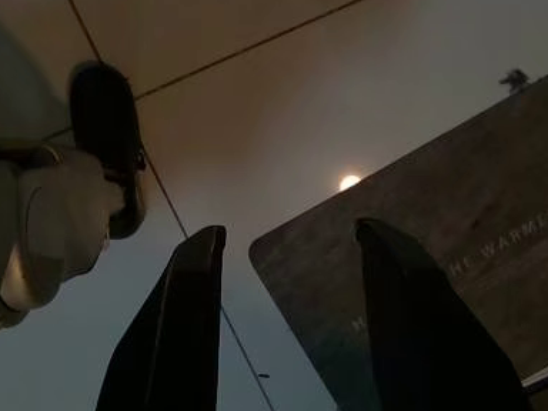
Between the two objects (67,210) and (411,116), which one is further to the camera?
(411,116)

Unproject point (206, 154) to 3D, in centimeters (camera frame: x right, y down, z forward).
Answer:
(-7.2, -5.4, 60.8)

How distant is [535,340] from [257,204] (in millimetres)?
389

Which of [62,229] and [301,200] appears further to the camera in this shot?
[301,200]

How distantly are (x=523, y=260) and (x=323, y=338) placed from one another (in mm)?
253

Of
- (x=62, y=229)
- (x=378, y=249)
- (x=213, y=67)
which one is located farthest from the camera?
(x=213, y=67)

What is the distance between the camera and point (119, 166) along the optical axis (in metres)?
0.565

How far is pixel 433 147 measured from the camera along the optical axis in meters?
0.647

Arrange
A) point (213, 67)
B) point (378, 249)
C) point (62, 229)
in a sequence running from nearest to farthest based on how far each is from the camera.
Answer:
point (378, 249), point (62, 229), point (213, 67)

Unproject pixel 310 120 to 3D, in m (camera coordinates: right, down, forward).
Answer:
(0.038, -0.091, 0.616)

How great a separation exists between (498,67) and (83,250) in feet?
1.631

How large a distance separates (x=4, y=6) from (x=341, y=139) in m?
0.364

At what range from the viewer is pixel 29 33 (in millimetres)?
540

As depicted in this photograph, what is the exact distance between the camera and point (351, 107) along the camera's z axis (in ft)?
2.031

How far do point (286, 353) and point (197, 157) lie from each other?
0.257m

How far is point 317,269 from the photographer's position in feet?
2.196

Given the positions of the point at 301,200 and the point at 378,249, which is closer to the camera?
the point at 378,249

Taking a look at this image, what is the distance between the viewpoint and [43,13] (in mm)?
537

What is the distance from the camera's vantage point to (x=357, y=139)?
0.631m

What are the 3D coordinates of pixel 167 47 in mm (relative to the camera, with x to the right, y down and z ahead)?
(-107, -158, 567)

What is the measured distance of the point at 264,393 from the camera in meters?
0.706

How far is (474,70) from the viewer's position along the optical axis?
62.7cm

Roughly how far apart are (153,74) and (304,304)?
310 mm
